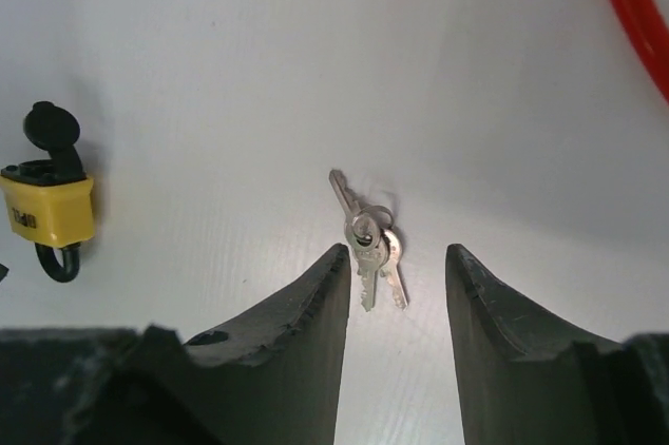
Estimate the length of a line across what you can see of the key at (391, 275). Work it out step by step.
Physical size ~ 3.6 cm
Endpoints: (387, 229), (395, 303)
Size in the image = sqrt((395 - 387)**2 + (303 - 229)**2) = 74 px
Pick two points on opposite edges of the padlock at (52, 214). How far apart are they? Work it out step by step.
Physical size ~ 9.3 cm
Endpoints: (27, 114), (69, 280)
Size in the image = sqrt((69 - 27)**2 + (280 - 114)**2) = 171 px
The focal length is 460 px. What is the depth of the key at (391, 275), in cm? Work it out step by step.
Depth = focal length * physical size / size in the image = 460 * 3.6 / 74 = 22.4 cm
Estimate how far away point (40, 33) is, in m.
0.245
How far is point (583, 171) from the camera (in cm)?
18.3
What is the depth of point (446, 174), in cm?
19.8
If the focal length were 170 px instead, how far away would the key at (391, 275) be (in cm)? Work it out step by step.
Depth = focal length * physical size / size in the image = 170 * 3.6 / 74 = 8.3 cm
